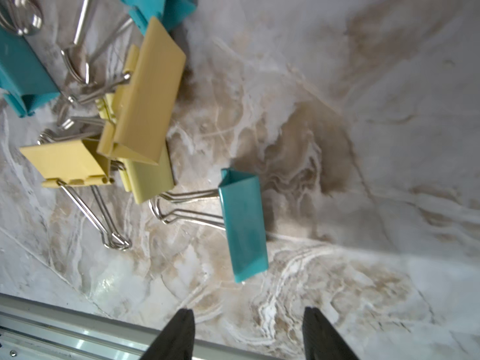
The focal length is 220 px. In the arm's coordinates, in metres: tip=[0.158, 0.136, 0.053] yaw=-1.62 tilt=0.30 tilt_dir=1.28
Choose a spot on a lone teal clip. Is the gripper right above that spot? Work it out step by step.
Lone teal clip: pixel (243, 223)
Spot straight below the gripper: (272, 254)
Gap right in the picture ≈ -0.010 m
Gap up in the picture ≈ 0.033 m
Picture right, in the arm's axes = (cos(yaw), sin(yaw)) = (cos(-1.62), sin(-1.62)) = (-0.049, -0.999)
Picture up, in the arm's axes = (-sin(yaw), cos(yaw)) = (0.999, -0.049)
Move = gap right * picture right + gap up * picture up = -0.010 * (-0.049, -0.999) + 0.033 * (0.999, -0.049) = (0.033, 0.008) m
New position = tip + move = (0.158, 0.136) + (0.033, 0.008) = (0.191, 0.144) m
Distance to move = sqrt(0.033^2 + 0.008^2) = 0.034 m
Lined up (within 0.02 m)? 0.034 >= 0.02, so no
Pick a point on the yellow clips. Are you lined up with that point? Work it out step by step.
Yellow clips: pixel (144, 94)
Spot straight below the gripper: (272, 254)
Gap right in the picture ≈ -0.046 m
Gap up in the picture ≈ 0.084 m
Picture right, in the arm's axes = (cos(yaw), sin(yaw)) = (cos(-1.62), sin(-1.62)) = (-0.049, -0.999)
Picture up, in the arm's axes = (-sin(yaw), cos(yaw)) = (0.999, -0.049)
Move = gap right * picture right + gap up * picture up = -0.046 * (-0.049, -0.999) + 0.084 * (0.999, -0.049) = (0.086, 0.042) m
New position = tip + move = (0.158, 0.136) + (0.086, 0.042) = (0.244, 0.178) m
Distance to move = sqrt(0.086^2 + 0.042^2) = 0.096 m
Lined up (within 0.02 m)? 0.096 >= 0.02, so no
